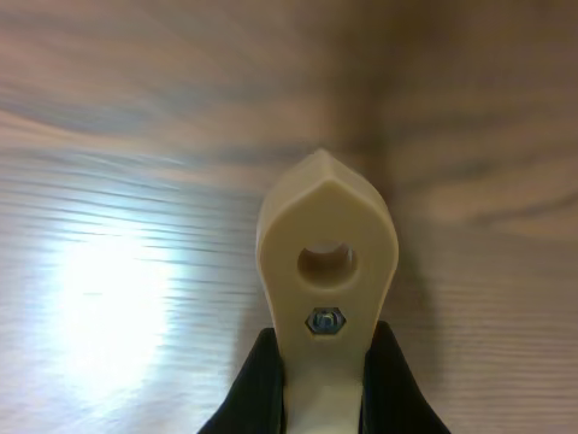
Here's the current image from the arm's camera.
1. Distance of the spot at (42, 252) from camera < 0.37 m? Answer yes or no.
yes
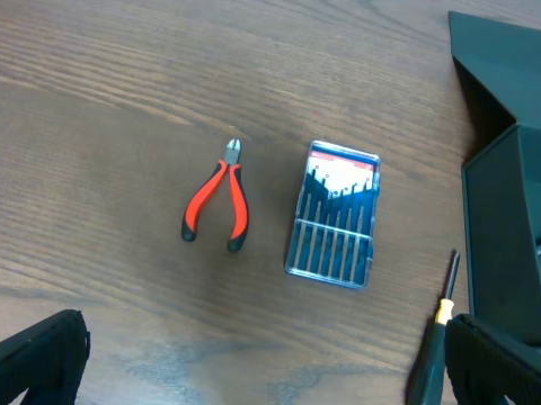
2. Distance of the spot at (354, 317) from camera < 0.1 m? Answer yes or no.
no
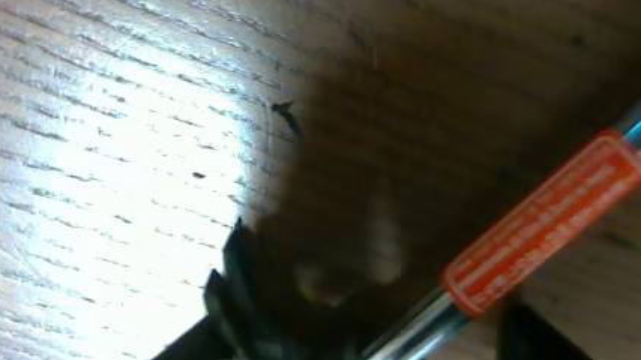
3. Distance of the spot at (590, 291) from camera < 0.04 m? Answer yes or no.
no
